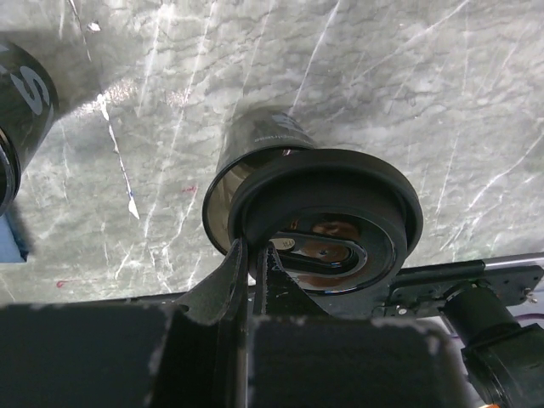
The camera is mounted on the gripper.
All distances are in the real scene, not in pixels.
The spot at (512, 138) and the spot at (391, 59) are 0.15 m apart.
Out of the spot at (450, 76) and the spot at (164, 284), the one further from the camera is the spot at (164, 284).
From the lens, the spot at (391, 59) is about 0.24 m away.
